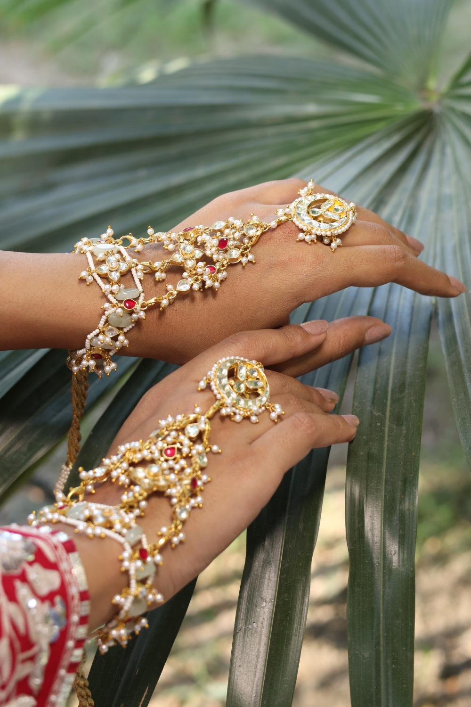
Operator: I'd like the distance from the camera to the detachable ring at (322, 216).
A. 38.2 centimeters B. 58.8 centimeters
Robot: A.
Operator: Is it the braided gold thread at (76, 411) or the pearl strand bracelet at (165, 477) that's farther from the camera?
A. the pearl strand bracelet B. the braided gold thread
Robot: B.
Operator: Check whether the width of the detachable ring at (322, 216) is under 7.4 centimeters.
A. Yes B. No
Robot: A.
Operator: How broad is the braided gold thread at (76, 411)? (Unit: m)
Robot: 0.005 meters
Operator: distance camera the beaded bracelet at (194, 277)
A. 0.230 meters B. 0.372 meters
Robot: B.
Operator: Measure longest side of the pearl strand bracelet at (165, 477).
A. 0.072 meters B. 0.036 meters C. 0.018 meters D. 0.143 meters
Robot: D.
